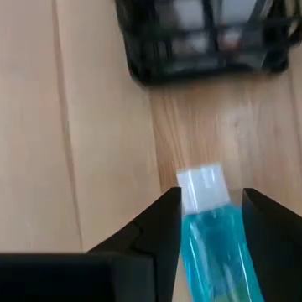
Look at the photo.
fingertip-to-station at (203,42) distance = 7.0 centimeters.
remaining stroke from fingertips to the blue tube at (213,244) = 1.5 centimeters.
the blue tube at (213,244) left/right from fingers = Right 0.3 centimeters.
